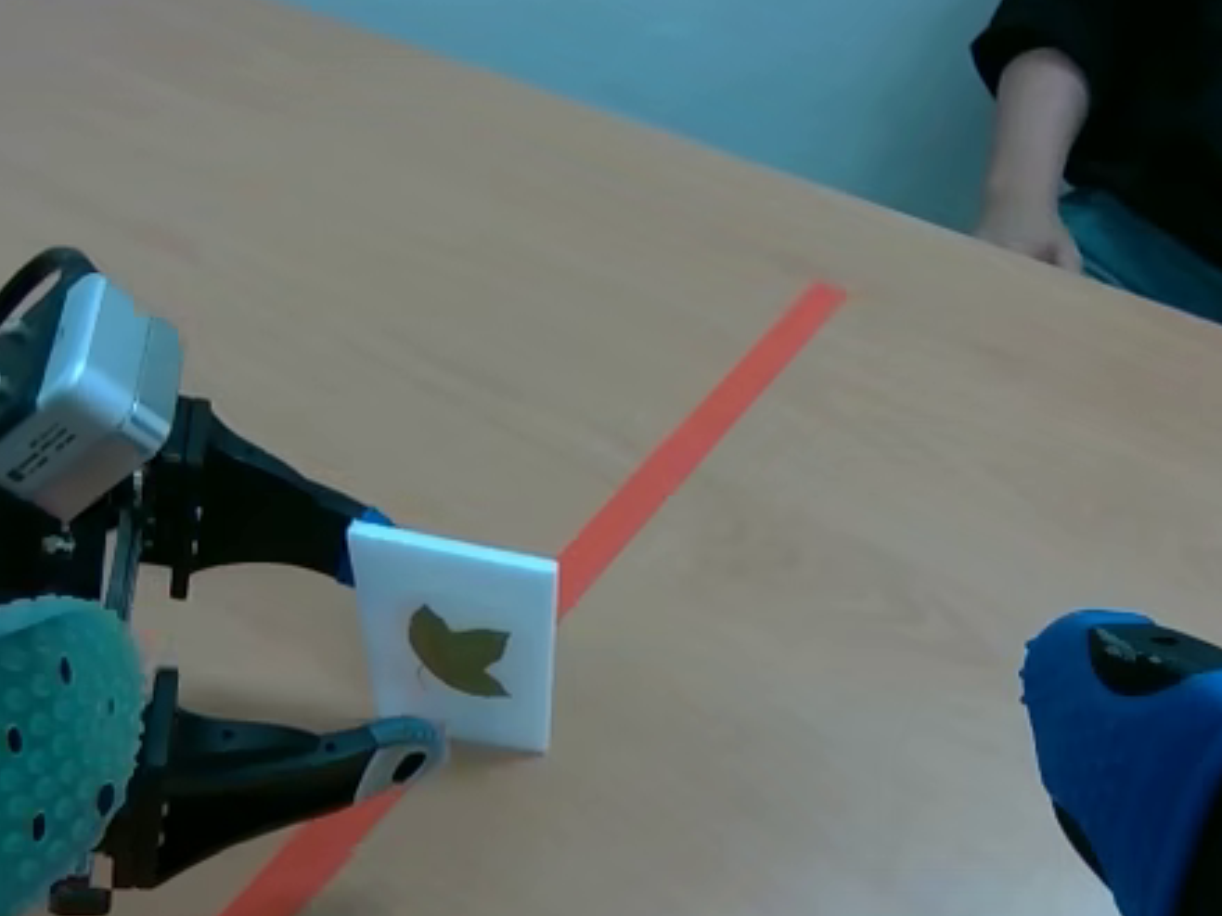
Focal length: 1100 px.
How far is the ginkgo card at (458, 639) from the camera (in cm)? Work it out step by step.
True size: about 6.1 cm
Edges: (360, 620), (551, 658)
Size in pixels = sqrt((551 - 360)^2 + (658 - 620)^2) = 195 px
Distance = focal length * true size / size in pixels = 1100 * 6.1 / 195 = 34.4 cm
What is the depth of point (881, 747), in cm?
39.9
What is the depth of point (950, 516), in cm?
47.8
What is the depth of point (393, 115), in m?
0.668
